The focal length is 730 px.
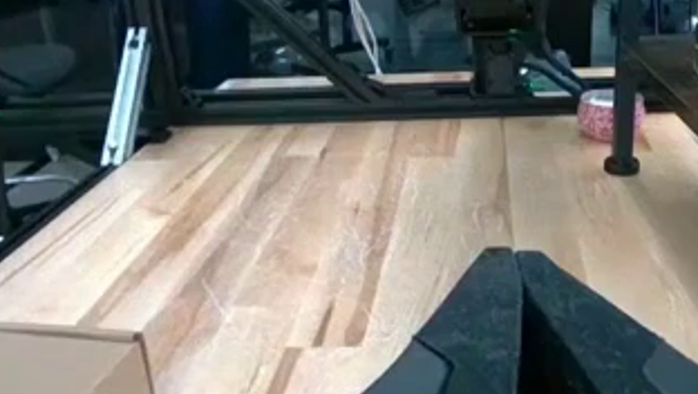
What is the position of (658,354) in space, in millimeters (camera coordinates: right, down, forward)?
(30, 16, 69)

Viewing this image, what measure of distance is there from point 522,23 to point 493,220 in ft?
0.864

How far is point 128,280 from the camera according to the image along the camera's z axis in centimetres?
51.0

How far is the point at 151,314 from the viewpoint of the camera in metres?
0.468

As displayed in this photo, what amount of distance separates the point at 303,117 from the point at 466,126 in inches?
7.02

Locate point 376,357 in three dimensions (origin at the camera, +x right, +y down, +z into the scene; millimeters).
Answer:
(16, 86, 401)

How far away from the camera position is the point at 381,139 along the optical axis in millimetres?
719

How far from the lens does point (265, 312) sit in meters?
0.455

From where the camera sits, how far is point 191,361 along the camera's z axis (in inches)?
16.48

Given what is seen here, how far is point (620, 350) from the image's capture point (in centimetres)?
7.0

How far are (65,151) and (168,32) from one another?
18.4 centimetres

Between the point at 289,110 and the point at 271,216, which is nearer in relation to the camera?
the point at 271,216

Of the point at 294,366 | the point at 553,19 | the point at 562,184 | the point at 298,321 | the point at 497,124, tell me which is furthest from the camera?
the point at 553,19

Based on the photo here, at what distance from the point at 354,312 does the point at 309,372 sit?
5.8 centimetres

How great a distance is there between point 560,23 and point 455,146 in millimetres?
475

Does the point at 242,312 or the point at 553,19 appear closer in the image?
the point at 242,312

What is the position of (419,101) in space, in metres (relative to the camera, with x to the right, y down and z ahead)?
(0.076, -0.101, 0.764)

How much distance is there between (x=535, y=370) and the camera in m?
0.085

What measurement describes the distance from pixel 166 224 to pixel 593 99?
15.74 inches

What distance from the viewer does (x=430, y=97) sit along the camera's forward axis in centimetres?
77.1

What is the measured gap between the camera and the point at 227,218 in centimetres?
58.3

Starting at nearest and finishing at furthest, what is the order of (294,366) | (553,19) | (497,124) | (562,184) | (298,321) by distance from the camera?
(294,366) < (298,321) < (562,184) < (497,124) < (553,19)
